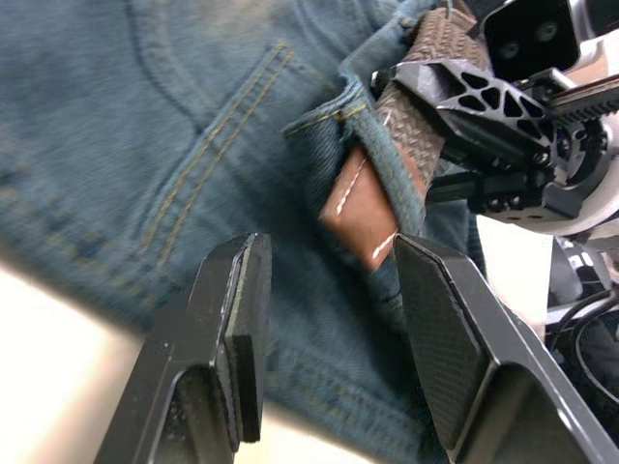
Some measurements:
How far off is the spot at pixel x=307, y=131 from whoever took this picture? Measure in centimeters. No need to be exact. 11
What's the camera depth reading for the spot at pixel x=95, y=327? Measure in centimeters. No need to be exact. 9
closer to camera: the spot at pixel x=531, y=15 or the spot at pixel x=202, y=160? spot at pixel x=202, y=160
Please estimate how far the spot at pixel x=95, y=327 lies from the spot at pixel x=307, y=131. Measure in centimeters. No need to be exact. 7
Give the depth of the spot at pixel x=461, y=354 relative to the camera. Measure in centimeters. No need to be exact. 6
Depth reading at the spot at pixel x=505, y=314? Measure in centimeters. No need to be exact. 6
How far into the scene is the spot at pixel x=72, y=366, counting from the camera? Measure in centimeters. No need to be exact. 8
